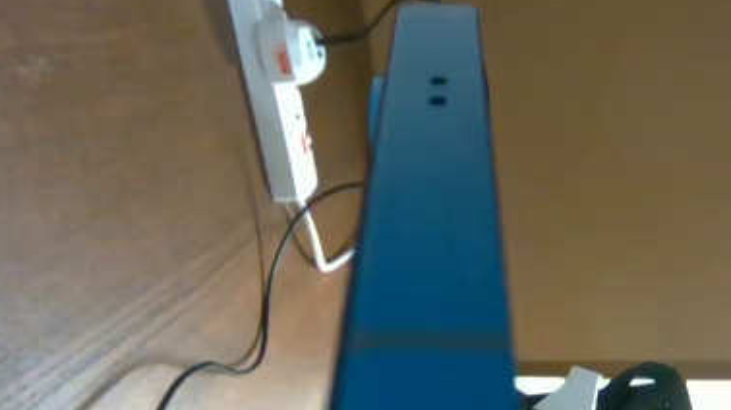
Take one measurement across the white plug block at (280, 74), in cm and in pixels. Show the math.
Physical size ≈ 6.4 cm
Edge pixels: (246, 82), (322, 66)
Size in pixels = √((322 − 246)² + (82 − 66)²) = 78 px
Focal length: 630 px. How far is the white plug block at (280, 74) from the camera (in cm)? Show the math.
Depth = focal length × physical size / size in pixels = 630 × 6.4 / 78 = 51.7 cm
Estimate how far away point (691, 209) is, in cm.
88.4
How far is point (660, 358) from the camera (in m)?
0.970
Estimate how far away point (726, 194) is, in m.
0.869
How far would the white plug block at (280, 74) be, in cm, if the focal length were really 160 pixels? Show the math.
Depth = focal length × physical size / size in pixels = 160 × 6.4 / 78 = 13.1 cm
